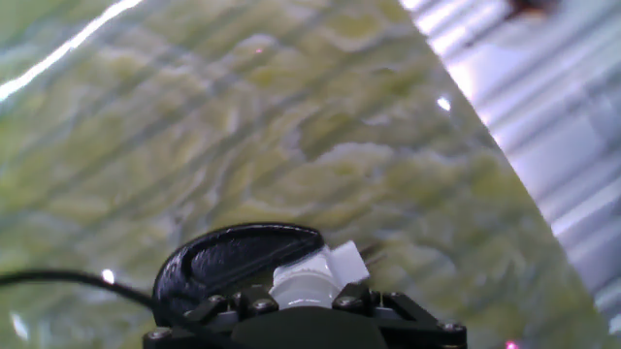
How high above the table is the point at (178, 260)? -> Relative to the table, the height of the point at (178, 260) is 25 mm.
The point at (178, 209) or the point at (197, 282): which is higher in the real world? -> Of the point at (178, 209) and the point at (197, 282), the point at (197, 282) is higher.
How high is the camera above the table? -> The camera is 330 mm above the table.
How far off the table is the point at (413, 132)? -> Relative to the table, the height of the point at (413, 132) is 0 mm.
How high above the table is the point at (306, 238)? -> Relative to the table, the height of the point at (306, 238) is 19 mm.
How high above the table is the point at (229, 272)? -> The point at (229, 272) is 21 mm above the table.
